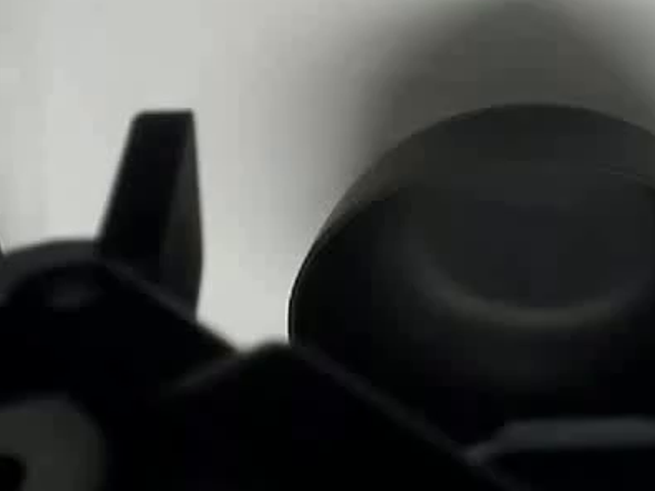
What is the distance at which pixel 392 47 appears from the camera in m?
0.44

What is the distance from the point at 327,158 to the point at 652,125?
12.5 centimetres

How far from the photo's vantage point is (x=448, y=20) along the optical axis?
1.419 feet

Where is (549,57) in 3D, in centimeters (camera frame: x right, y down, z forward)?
(8.1, -6.8, 43.3)

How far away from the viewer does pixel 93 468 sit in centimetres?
11.9

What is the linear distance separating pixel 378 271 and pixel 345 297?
0.02m

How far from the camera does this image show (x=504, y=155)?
1.282 ft

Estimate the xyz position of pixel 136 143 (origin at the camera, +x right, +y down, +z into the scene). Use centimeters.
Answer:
(-2.3, -1.2, 14.6)

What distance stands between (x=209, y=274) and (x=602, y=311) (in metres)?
0.16

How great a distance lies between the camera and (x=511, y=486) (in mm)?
79

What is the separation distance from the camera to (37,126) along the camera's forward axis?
1.622 ft

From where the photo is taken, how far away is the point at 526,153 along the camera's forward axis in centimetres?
39.1

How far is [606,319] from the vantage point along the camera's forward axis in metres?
0.48

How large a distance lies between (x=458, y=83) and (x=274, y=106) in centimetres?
7.3

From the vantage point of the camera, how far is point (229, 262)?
517 mm

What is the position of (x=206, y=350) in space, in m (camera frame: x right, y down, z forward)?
(-0.010, 0.008, 0.101)
